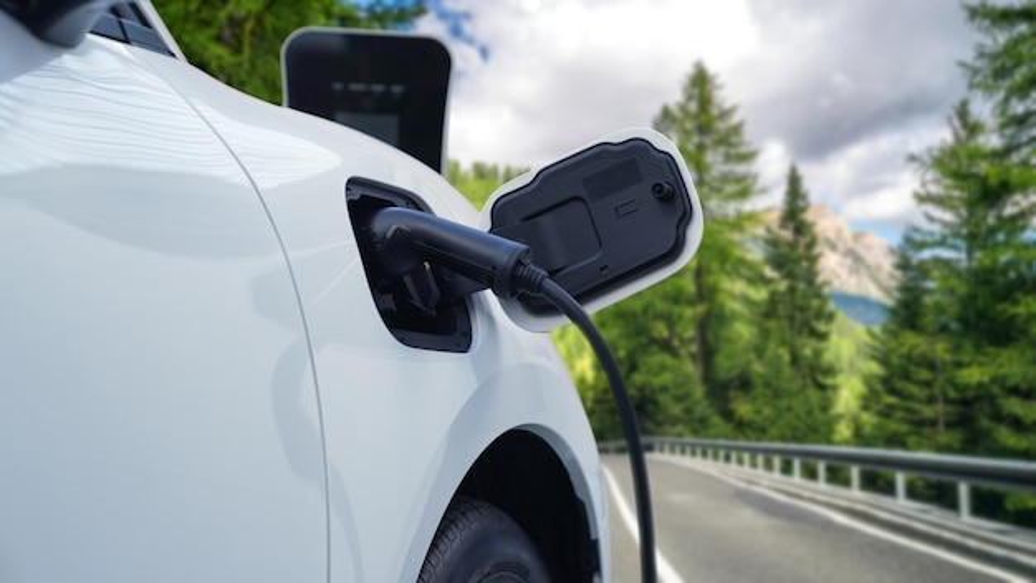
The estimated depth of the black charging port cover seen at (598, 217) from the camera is 1.44 metres.
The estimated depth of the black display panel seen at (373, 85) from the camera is 2.51 metres.
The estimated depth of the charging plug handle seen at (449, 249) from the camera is 1.34 metres.
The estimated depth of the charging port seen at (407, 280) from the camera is 1.39 metres.
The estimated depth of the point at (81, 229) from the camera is 1.13 metres.
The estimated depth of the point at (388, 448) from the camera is 1.25 metres.
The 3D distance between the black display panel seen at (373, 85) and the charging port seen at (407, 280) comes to 1.19 metres.
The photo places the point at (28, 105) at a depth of 1.15 metres.
